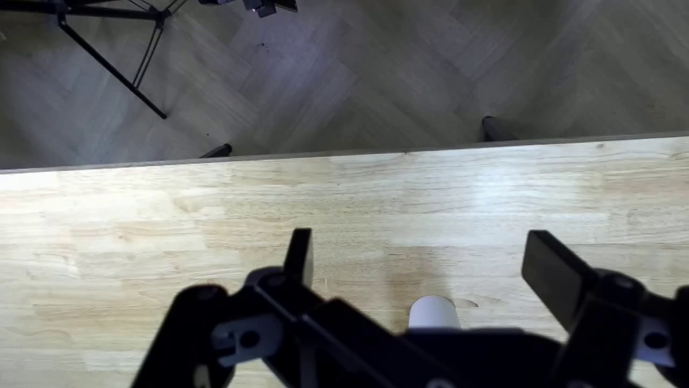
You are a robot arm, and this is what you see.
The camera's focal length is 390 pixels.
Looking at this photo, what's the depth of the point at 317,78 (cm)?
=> 132.3
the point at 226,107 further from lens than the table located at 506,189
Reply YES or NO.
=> YES.
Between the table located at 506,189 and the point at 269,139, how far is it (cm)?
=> 104.3
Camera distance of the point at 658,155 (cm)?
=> 47.3
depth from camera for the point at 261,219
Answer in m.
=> 0.581
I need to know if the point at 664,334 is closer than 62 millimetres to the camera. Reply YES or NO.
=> NO.
